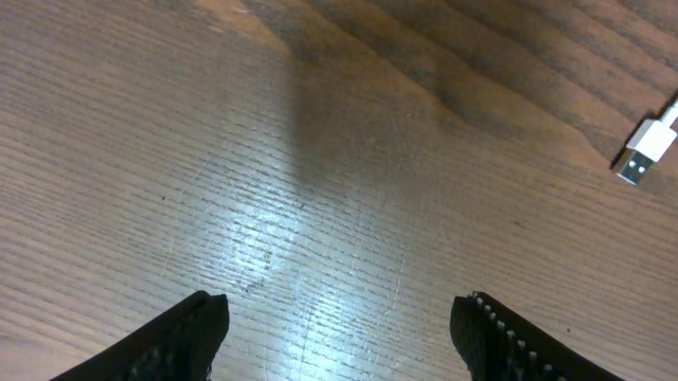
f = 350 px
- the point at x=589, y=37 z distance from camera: 14.0 cm
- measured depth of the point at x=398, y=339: 17.8 cm
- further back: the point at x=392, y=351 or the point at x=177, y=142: the point at x=392, y=351
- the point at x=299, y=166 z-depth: 15.5 cm
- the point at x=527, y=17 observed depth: 13.8 cm
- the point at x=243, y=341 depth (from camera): 17.9 cm
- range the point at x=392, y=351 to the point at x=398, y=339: 0.8 cm
